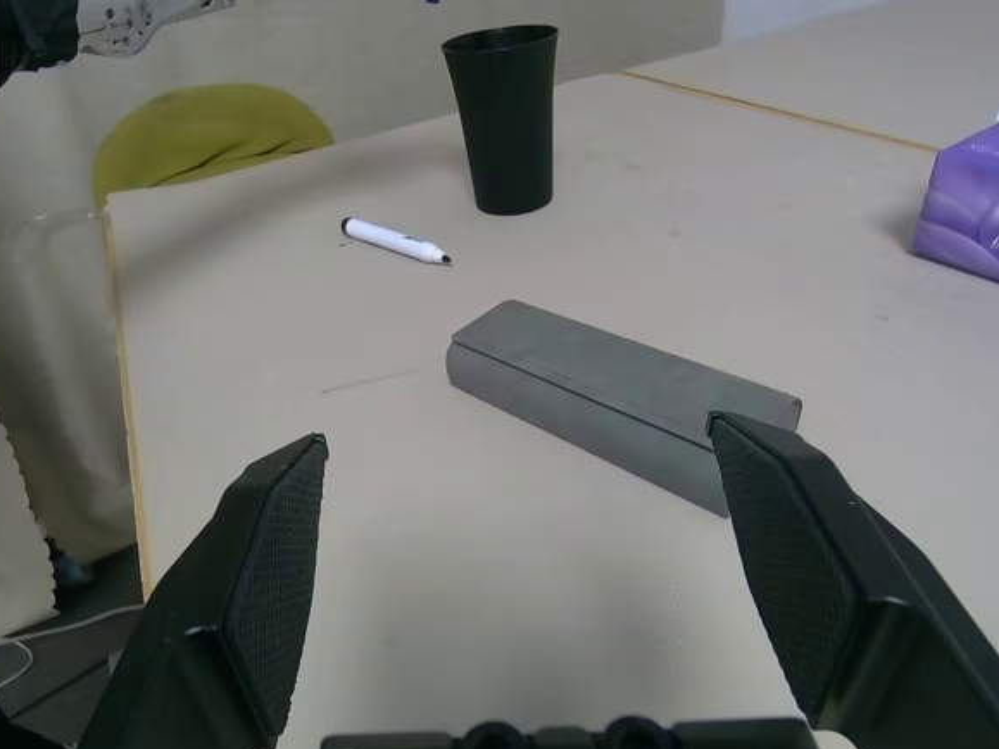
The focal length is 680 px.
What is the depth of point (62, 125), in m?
0.923
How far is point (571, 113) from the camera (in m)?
0.703
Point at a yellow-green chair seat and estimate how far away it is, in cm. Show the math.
Pixel: (206, 128)
Endpoints: (96, 159), (306, 103)
Apparent span = √((306 - 96)² + (159 - 103)²) = 217 px
Actual span ≈ 30.2 cm
Distance = focal length × actual span / apparent span = 680 × 30.2 / 217 = 94.6 cm
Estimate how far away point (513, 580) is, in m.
0.255
